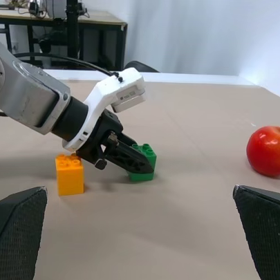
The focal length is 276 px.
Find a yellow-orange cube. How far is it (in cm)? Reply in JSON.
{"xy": [70, 174], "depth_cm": 31.6}
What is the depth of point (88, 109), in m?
0.305
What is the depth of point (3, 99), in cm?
26.6
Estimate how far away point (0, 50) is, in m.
0.252
